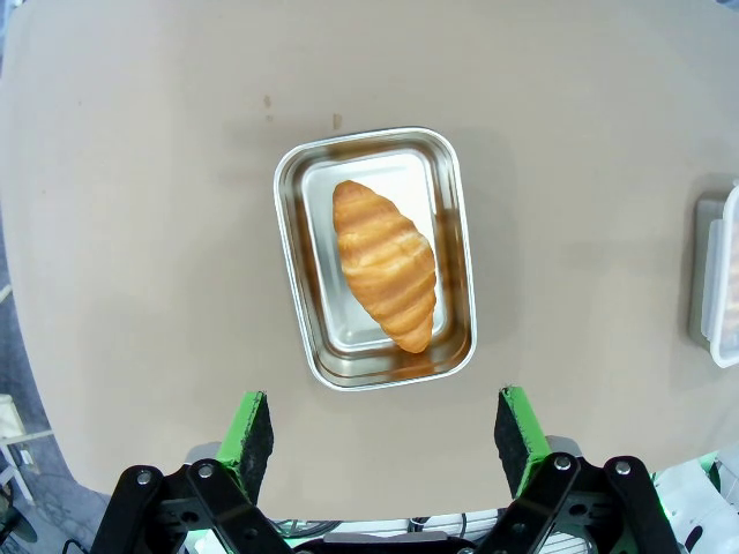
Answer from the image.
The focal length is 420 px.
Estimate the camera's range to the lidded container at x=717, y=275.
Roughly 29.8 centimeters.

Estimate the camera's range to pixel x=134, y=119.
Roughly 30.7 centimeters.

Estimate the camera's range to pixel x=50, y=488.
Roughly 148.3 centimeters.

